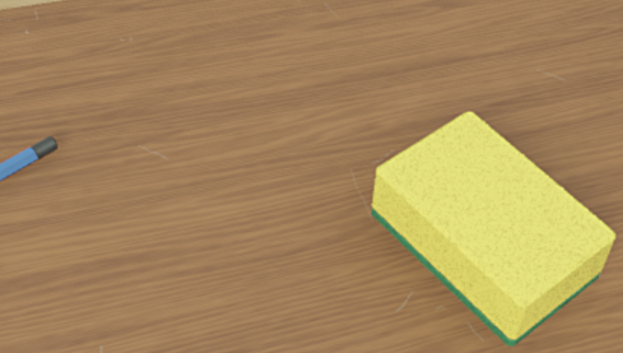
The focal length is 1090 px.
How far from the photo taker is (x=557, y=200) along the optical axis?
21.22 inches

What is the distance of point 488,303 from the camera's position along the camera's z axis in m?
0.523

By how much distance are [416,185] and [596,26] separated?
0.695 feet

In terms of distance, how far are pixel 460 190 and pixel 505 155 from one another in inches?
1.37

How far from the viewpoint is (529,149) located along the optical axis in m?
0.611

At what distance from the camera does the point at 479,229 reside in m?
0.526

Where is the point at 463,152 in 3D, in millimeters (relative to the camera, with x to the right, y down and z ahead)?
(78, -12, 557)

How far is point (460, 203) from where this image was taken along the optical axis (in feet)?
1.758

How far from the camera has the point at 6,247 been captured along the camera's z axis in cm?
55.8

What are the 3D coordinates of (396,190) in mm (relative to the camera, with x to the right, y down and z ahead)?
(42, 7, 542)

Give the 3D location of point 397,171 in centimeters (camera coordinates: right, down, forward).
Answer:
(4.3, -0.2, 54.7)

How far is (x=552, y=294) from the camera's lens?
51.7 cm

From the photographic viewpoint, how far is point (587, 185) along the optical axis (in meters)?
0.595

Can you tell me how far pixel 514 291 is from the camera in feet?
1.654
